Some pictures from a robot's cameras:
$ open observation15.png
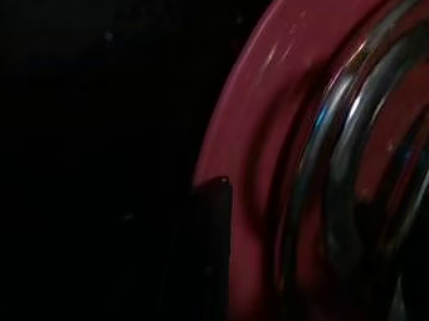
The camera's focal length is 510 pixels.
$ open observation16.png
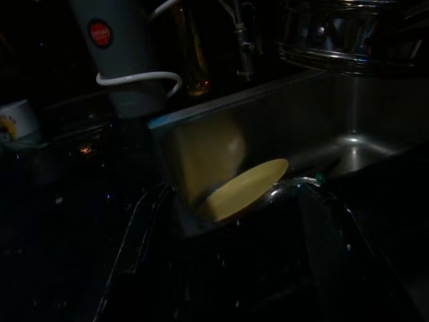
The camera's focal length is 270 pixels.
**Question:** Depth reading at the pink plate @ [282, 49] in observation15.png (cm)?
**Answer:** 11.7 cm

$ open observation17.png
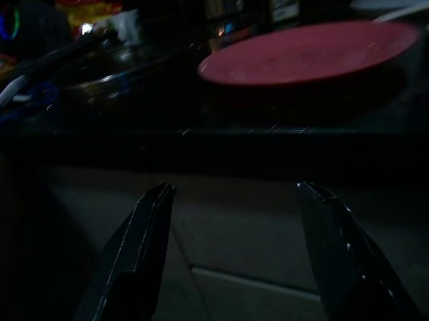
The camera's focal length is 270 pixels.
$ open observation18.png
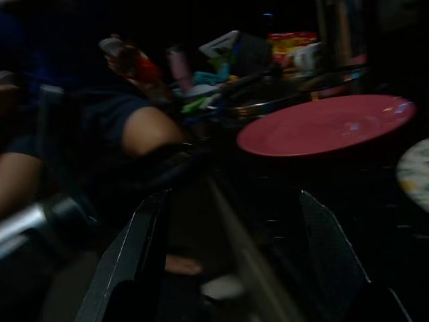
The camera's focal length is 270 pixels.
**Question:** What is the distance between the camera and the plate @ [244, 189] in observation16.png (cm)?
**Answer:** 54.6 cm

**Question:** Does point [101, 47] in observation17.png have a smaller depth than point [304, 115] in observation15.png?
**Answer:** Nope

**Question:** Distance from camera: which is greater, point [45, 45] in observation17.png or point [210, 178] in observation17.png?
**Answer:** Point [45, 45] in observation17.png

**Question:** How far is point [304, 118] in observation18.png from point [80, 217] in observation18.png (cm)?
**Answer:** 34.0 cm

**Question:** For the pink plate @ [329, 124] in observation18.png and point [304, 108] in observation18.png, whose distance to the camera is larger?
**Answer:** Point [304, 108] in observation18.png

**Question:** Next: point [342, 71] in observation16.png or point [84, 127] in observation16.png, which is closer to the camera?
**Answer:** Point [342, 71] in observation16.png

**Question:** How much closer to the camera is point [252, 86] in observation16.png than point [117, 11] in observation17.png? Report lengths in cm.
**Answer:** 9.5 cm

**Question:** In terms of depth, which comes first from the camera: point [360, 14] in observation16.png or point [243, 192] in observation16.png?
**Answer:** Point [360, 14] in observation16.png

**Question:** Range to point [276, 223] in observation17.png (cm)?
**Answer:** 27.3 cm

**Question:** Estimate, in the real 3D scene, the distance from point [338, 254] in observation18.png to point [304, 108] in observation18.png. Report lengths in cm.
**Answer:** 40.2 cm

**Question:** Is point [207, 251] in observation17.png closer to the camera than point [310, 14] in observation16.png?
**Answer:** Nope

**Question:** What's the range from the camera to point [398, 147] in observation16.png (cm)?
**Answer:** 56.4 cm

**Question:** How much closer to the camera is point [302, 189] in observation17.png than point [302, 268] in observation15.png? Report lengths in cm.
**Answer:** 2.5 cm

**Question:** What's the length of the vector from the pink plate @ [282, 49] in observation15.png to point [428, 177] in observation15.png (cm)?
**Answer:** 4.8 cm

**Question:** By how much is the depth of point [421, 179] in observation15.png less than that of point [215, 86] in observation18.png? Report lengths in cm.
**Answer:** 95.5 cm

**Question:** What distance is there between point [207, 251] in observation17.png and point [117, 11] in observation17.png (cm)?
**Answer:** 63.8 cm

